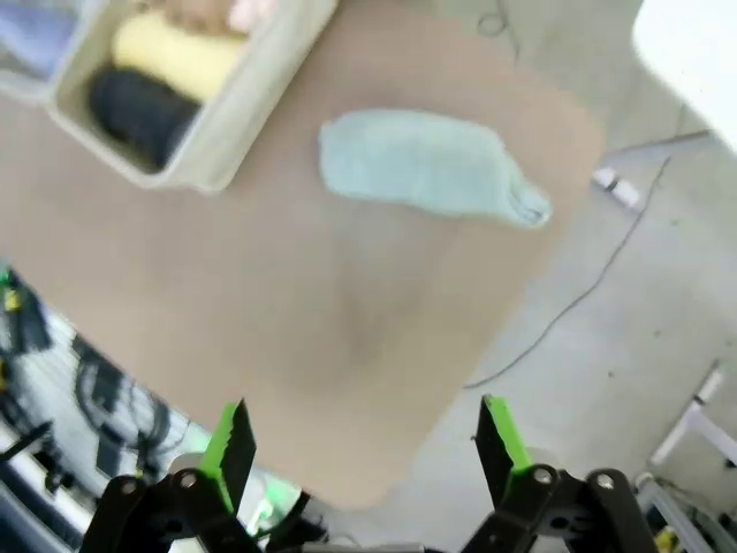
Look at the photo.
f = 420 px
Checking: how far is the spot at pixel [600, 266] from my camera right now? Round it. Approximately 132 cm.
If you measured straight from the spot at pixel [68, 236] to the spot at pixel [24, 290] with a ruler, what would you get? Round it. Approximately 37 cm.
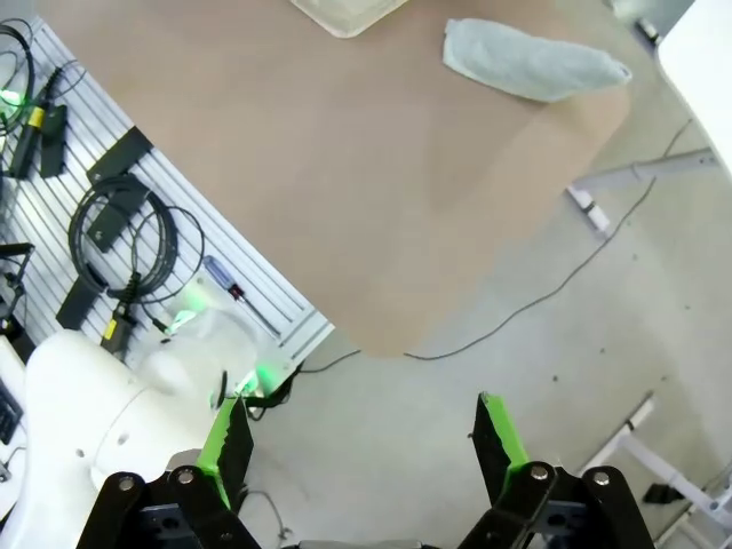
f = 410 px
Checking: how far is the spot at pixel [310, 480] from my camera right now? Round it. Approximately 154 cm.
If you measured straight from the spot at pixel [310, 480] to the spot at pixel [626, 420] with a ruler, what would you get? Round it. Approximately 143 cm.
